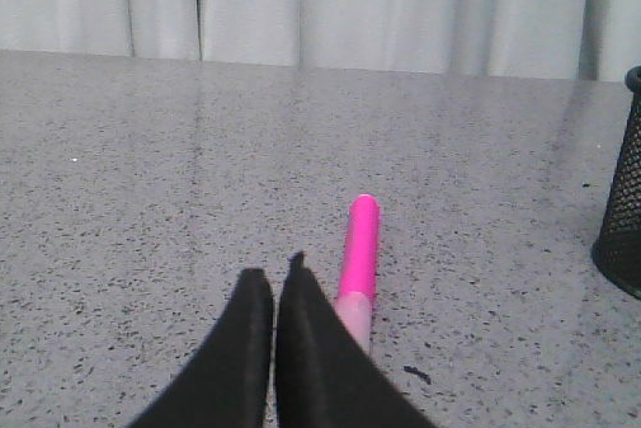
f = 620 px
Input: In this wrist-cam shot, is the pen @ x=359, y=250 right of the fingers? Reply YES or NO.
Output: YES.
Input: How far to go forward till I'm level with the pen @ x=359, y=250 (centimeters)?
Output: 16.0 cm.
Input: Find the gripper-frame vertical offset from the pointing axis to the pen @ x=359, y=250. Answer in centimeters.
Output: Down 8.3 cm.
